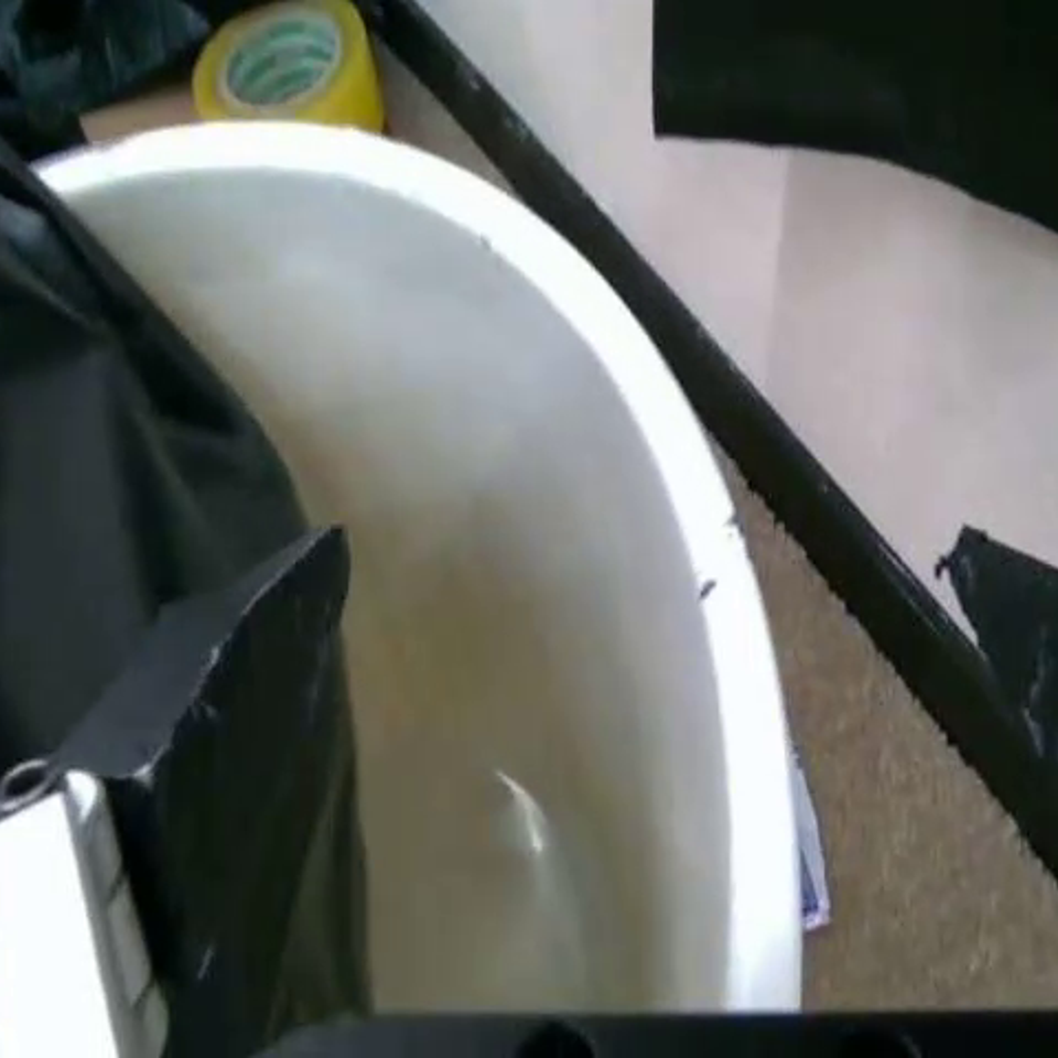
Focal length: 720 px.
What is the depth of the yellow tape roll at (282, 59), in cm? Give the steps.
Physical span ≈ 12.1 cm
Edges: (201, 53), (372, 67)
Span in the image = √((372 - 201)² + (67 - 53)²) = 172 px
Depth = focal length · physical span / span in the image = 720 · 12.1 / 172 = 50.7 cm
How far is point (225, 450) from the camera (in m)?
0.17
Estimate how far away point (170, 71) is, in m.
0.53
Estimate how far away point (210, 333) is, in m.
0.18
